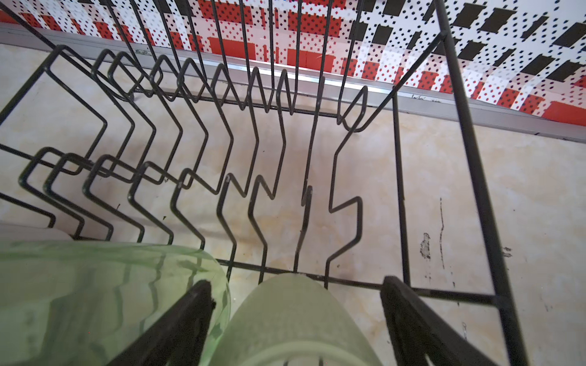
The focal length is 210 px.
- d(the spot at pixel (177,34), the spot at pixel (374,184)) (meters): 0.333
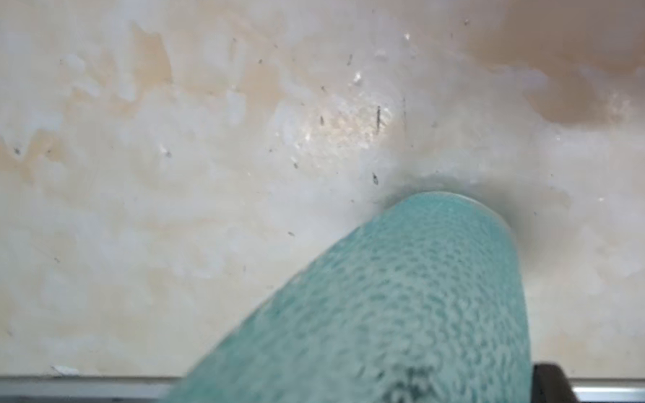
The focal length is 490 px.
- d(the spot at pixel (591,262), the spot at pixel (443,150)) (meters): 0.061
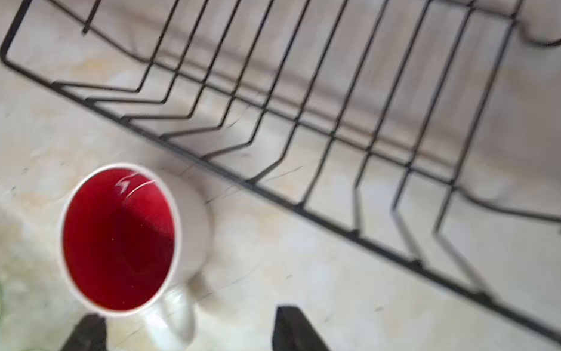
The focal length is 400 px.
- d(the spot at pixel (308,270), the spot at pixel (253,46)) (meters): 0.161
